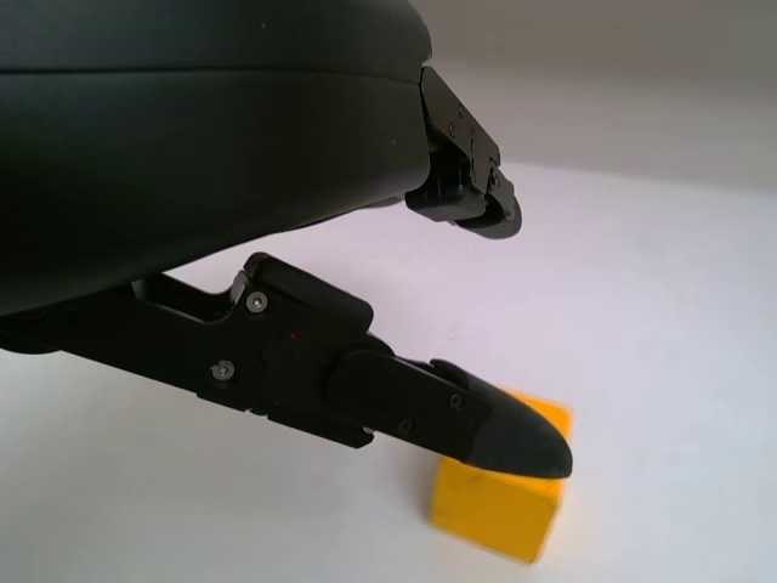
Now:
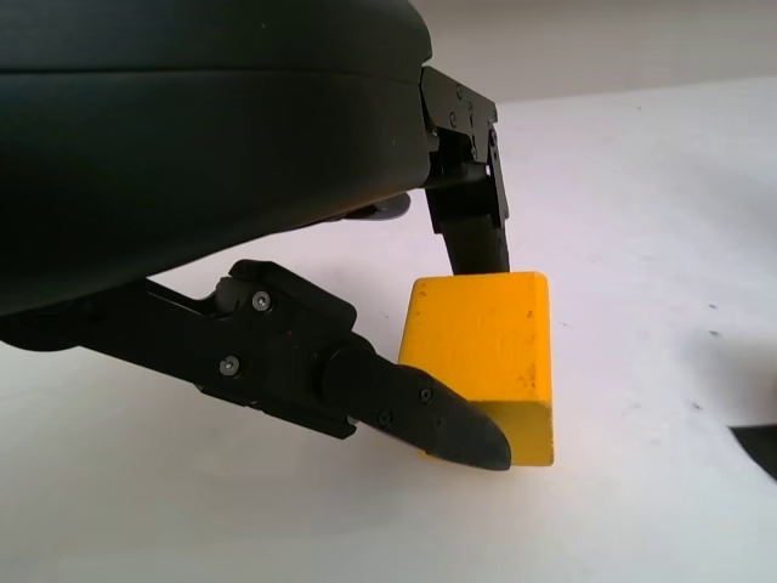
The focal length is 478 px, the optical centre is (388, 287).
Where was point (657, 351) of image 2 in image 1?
[752, 514]
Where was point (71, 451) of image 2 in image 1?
[178, 429]
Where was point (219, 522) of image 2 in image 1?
[290, 543]
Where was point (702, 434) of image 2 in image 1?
out of view
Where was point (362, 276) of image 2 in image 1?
[463, 339]
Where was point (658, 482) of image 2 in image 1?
out of view
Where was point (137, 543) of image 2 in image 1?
[218, 537]
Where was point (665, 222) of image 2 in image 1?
out of view
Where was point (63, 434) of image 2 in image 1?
[174, 411]
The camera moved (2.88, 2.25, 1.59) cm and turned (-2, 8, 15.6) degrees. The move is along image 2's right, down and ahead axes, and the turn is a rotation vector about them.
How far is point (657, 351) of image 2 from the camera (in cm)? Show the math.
In image 1: (752, 514)
Lens distortion: small
Without the rotation = (752, 514) rotated by (2, -8, -15.6) degrees = (692, 388)
Shift in y = 388 - 351 = 37 px
Pixels from centre = 388 - 287 = 101 px
Depth = (focal length * move down - pixels from centre * move ahead) / shift = (478 * 2.25 - 101 * 1.59) / 37 = (1075.5 - 160.59) / 37 = 914.91 / 37 = 24.7 cm
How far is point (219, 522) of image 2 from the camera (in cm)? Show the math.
In image 1: (290, 543)
Lens distortion: small
Without the rotation = (290, 543) rotated by (2, -8, -15.6) degrees = (294, 555)
Shift in x = 294 - 219 = 75 px
Pixels from centre = 294 - 388 = -94 px
Depth = (focal length * move right - pixels from centre * move ahead) / shift = (478 * 2.88 - (-94) * 1.59) / 75 = (1376.64 - (-149.46)) / 75 = 1526.1 / 75 = 20.3 cm
